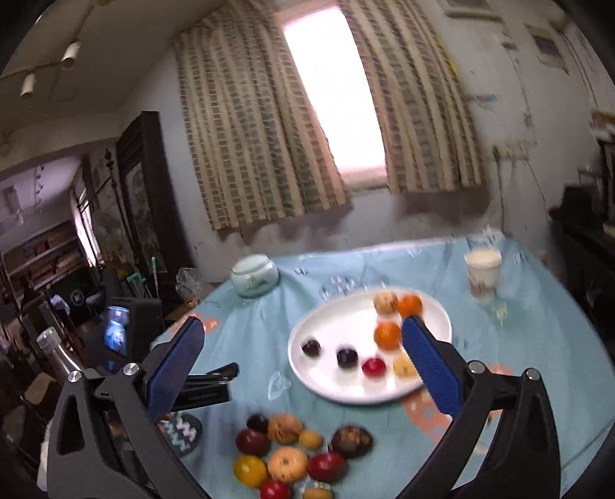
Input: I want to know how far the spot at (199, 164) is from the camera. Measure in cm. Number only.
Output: 129.6
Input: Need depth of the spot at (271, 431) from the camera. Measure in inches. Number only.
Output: 8.5
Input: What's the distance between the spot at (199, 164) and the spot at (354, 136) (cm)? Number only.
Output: 93.2
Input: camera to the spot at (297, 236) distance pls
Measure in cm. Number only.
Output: 131.9
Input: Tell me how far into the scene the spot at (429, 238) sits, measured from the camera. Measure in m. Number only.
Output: 1.056
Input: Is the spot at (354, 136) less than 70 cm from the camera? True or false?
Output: False.
